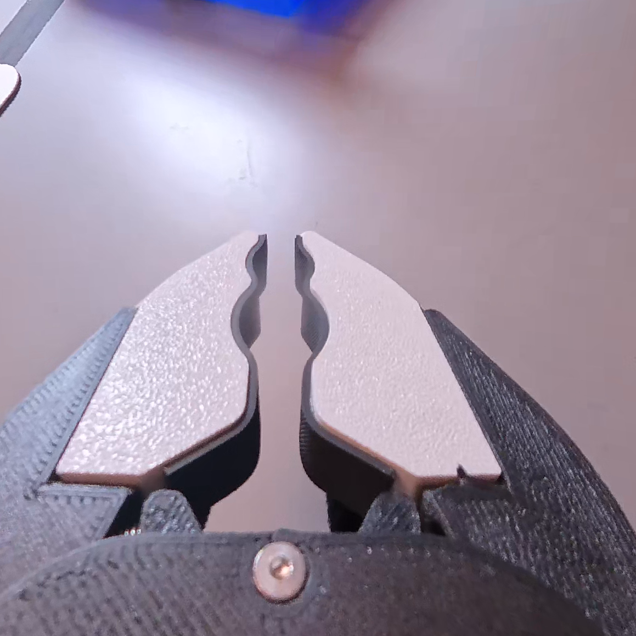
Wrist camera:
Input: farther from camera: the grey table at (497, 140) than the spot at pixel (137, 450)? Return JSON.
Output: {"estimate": true}
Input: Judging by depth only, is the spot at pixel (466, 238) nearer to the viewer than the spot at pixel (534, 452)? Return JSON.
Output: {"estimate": false}
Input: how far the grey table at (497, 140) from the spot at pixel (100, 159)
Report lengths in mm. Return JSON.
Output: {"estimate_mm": 232}
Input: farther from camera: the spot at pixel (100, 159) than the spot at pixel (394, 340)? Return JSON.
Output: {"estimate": true}
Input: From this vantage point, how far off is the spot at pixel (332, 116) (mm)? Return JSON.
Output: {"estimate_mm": 242}
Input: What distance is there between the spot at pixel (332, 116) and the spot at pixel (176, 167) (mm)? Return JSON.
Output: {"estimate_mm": 96}
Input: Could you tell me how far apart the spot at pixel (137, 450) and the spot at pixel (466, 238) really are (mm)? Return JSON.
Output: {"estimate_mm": 173}
